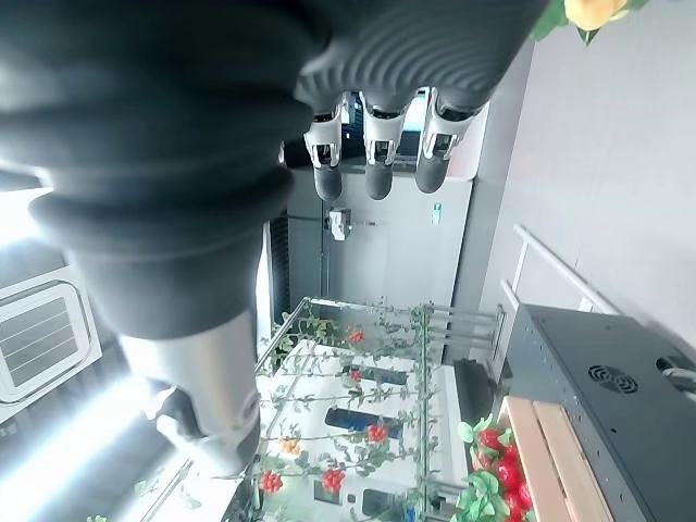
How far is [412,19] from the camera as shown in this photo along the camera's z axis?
0.066 meters

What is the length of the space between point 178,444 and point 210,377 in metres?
0.020

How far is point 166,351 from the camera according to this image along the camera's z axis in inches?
2.68

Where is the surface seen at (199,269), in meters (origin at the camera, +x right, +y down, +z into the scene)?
(-0.024, -0.002, 0.061)

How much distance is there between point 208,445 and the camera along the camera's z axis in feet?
0.272

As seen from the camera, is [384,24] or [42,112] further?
[384,24]

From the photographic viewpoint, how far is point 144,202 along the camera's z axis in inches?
2.09

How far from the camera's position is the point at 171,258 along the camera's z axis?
58 millimetres

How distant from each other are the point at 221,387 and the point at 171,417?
1.2 cm

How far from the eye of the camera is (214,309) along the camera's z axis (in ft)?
0.218

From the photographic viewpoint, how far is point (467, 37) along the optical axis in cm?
7.2

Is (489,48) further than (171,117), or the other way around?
(489,48)

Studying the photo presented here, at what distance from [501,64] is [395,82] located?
0.082 ft

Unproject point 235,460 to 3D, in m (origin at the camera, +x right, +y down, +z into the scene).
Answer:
(-0.025, 0.048, 0.090)

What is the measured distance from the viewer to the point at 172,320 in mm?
64

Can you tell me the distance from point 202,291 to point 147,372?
0.076 ft

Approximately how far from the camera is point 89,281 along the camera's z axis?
6.1 centimetres

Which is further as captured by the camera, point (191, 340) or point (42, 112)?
point (191, 340)

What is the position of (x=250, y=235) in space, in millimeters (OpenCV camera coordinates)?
(-15, -8, 64)

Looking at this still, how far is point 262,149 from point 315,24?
0.025 meters
